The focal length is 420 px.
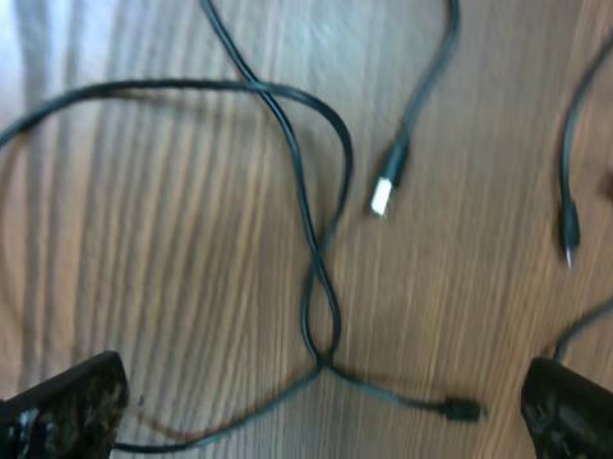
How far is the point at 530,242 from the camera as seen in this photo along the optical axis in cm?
18.7

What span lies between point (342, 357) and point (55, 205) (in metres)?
0.139

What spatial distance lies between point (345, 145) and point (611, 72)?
0.404 ft

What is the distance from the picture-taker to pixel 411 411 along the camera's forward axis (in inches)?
7.86

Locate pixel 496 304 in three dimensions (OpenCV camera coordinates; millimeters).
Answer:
(90, 36, 192)

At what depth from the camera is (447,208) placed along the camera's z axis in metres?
0.182

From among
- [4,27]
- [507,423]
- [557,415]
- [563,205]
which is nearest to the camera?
[557,415]

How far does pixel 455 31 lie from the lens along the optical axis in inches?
6.58

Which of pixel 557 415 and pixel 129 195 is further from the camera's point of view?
pixel 129 195

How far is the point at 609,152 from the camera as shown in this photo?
181 millimetres

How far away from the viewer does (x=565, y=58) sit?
17.2 centimetres

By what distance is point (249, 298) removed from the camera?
0.184 metres

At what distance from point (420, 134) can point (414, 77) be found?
0.024 m

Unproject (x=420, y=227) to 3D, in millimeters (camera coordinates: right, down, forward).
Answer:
(51, -1, 183)

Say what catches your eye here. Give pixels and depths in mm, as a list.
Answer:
- small plug (462,408): 197 mm

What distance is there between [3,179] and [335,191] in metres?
0.133

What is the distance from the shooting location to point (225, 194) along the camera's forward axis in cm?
17.5

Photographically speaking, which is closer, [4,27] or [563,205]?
[4,27]
